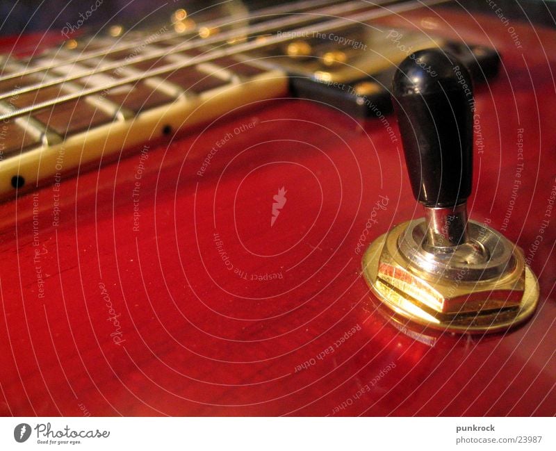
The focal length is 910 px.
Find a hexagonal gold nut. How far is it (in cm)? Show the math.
Location: (449, 292)
Edges: (364, 273), (534, 309)
Span in pixels = sqrt((534 - 364)**2 + (309 - 273)**2) = 174 px
Real span ~ 1.9 cm
Distance from the camera = focal length * real span / span in pixels = 910 * 1.9 / 174 = 9.9 cm
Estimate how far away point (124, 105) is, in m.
0.131
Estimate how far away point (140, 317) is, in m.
0.101
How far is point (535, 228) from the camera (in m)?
0.113
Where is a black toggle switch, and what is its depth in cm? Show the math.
Location: (435, 126)
Edges: (428, 50), (445, 207)
Span in pixels = sqrt((445 - 428)**2 + (207 - 50)**2) = 158 px
Real span ~ 1.6 cm
Distance from the camera = focal length * real span / span in pixels = 910 * 1.6 / 158 = 9.2 cm
